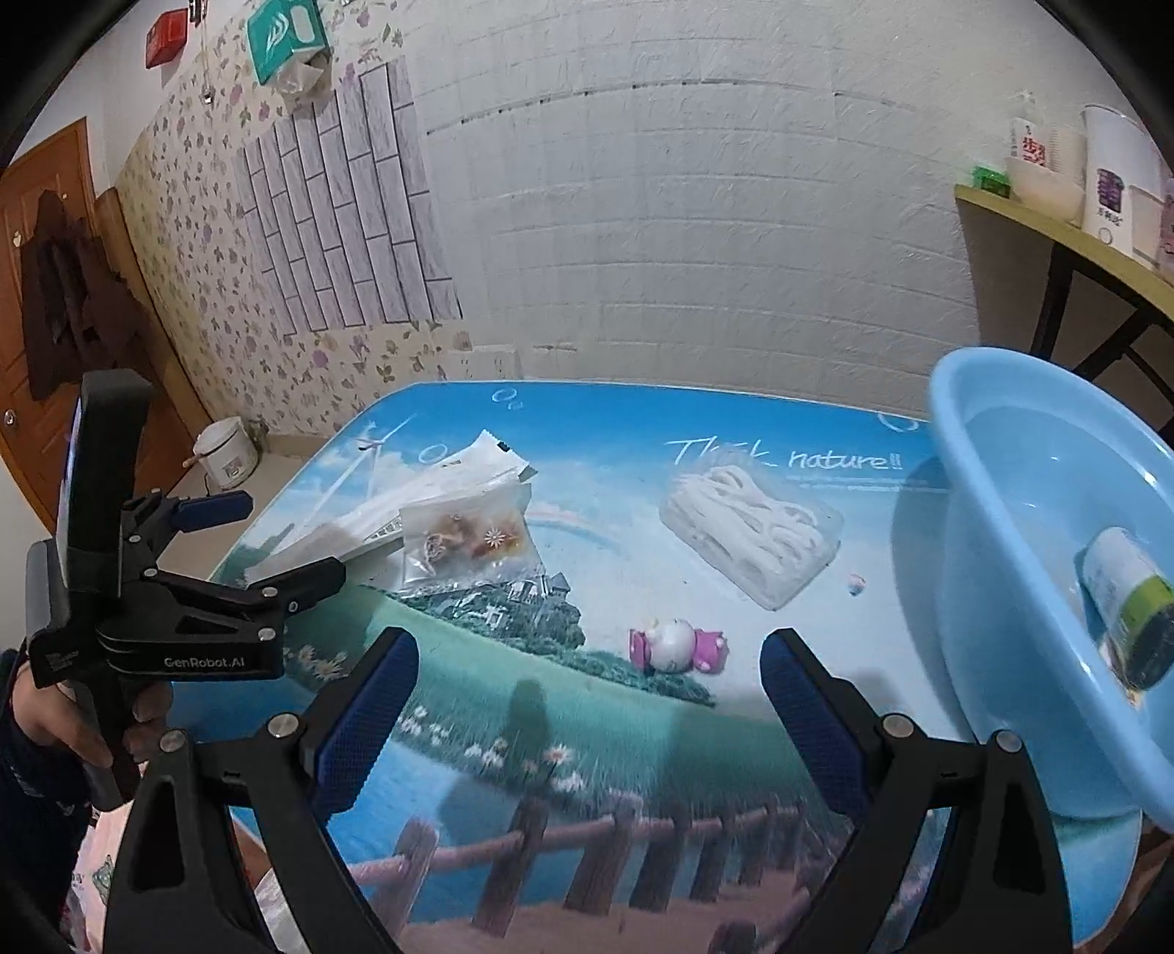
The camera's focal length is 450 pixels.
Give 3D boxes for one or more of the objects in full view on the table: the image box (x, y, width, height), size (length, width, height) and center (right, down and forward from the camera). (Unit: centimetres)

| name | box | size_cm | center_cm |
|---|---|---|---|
| pink and white figurine | [630, 619, 98, 55] | [3.6, 1.5, 2.4] | [3.4, 6.5, 15.4] |
| white plastic package | [660, 448, 183, 162] | [9.7, 6.8, 2.1] | [7.8, 1.5, 21.0] |

